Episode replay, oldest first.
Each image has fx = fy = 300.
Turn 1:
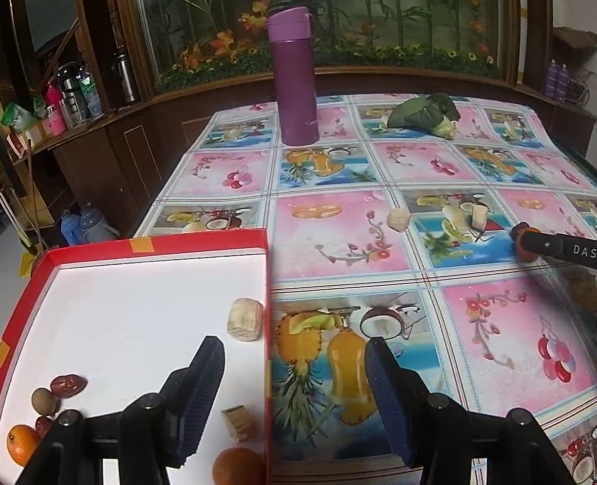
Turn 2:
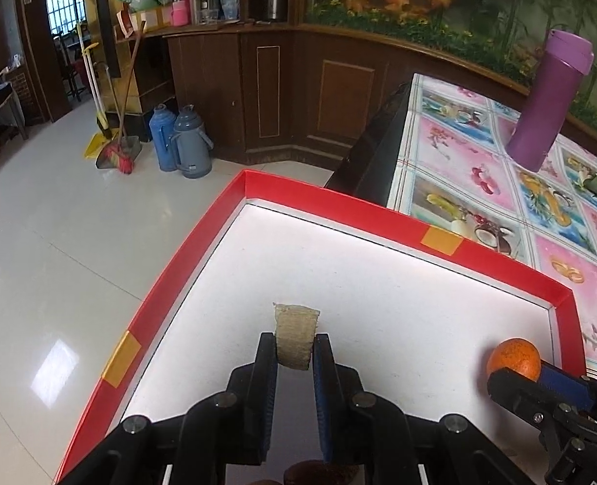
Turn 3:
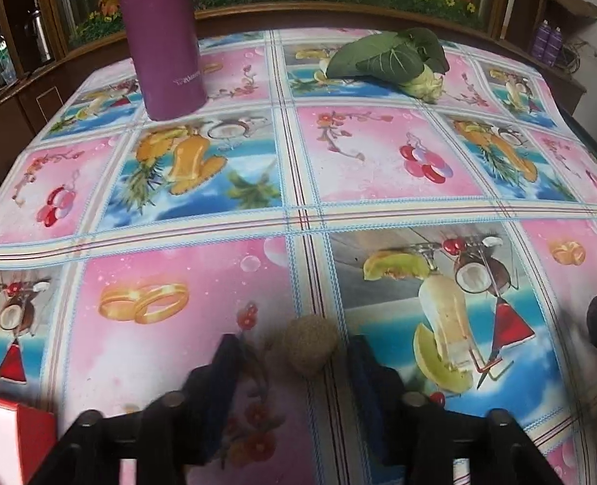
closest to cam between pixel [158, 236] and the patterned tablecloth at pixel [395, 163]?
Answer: pixel [158, 236]
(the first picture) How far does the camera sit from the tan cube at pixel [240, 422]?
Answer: 145 mm
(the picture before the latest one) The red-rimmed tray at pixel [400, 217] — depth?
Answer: 175 mm
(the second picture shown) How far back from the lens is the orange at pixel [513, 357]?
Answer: 120 mm
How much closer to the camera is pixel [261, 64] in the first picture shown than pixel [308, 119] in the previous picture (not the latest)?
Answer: 219 mm
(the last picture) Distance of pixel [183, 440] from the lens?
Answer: 61 mm
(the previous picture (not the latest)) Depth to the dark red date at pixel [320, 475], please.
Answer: 91 mm
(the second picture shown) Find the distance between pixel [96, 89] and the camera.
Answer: 1454 mm
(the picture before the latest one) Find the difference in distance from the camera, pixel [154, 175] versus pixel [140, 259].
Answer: 366 mm
